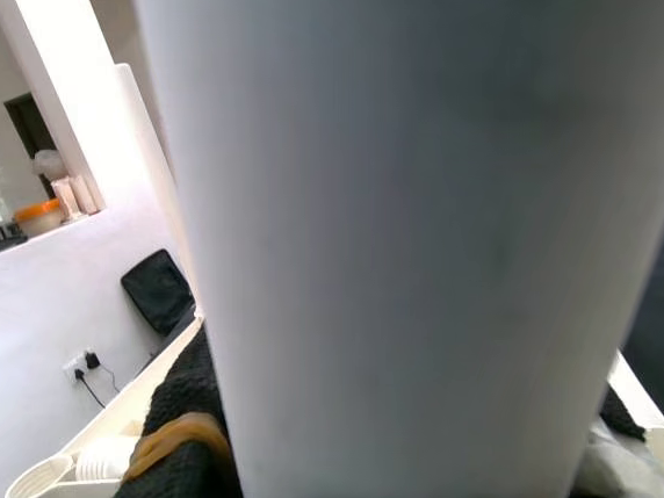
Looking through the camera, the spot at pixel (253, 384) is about 6.1 centimetres away.
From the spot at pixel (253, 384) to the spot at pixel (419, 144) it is 3.7 centimetres.
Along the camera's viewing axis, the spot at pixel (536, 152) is 4.5 centimetres out.
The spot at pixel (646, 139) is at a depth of 4.8 centimetres.
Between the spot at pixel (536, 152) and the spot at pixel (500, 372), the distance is 2.6 centimetres.
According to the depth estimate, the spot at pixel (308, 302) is 5.2 centimetres from the camera.
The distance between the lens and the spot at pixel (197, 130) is 5.2 centimetres.
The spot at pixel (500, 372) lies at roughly 5.5 centimetres from the camera.
